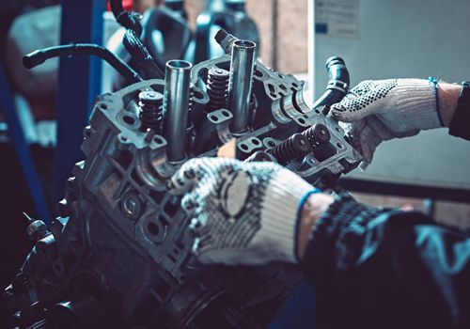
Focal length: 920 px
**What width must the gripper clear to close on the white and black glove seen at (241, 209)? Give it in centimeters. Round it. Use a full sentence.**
A gripper closing on the white and black glove seen at (241, 209) needs an opening of about 12 cm.

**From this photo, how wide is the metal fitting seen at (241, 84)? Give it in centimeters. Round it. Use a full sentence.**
The real-world width of the metal fitting seen at (241, 84) is close to 3 cm.

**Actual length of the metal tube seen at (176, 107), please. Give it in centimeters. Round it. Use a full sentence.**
From one end to the other, the metal tube seen at (176, 107) is roughly 12 cm.

